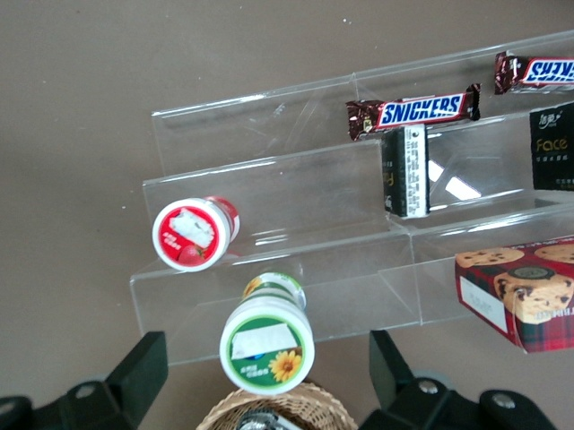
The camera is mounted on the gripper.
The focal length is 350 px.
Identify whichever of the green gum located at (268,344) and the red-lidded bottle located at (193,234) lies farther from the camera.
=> Probably the red-lidded bottle.
